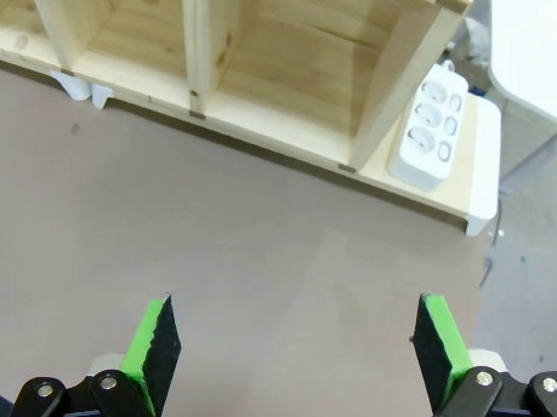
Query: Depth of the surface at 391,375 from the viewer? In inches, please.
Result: 19.6 inches from the camera.
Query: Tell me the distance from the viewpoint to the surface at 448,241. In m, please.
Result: 0.568 meters, roughly.
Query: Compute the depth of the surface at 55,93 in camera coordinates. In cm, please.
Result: 56.4 centimeters from the camera.
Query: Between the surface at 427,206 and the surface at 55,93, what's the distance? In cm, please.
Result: approx 55.2 centimeters
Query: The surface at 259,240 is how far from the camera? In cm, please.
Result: 53.2 centimeters from the camera.
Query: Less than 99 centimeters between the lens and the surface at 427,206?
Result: yes
